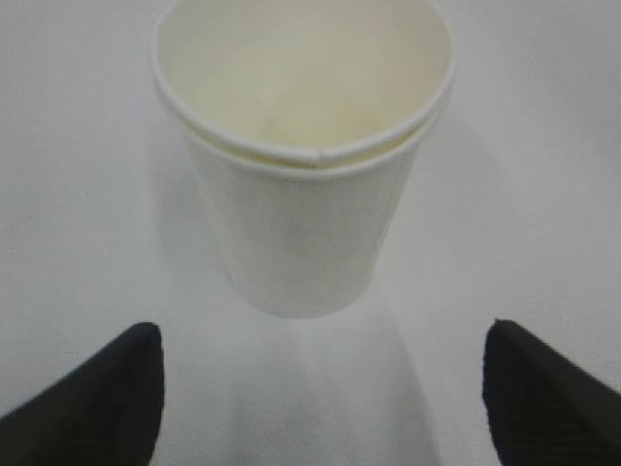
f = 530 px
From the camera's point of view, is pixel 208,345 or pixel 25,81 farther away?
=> pixel 25,81
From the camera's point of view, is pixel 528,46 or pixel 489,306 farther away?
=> pixel 528,46
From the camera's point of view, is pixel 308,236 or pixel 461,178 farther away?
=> pixel 461,178
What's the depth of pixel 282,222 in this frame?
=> 123 mm
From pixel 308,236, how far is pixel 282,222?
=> 9 mm
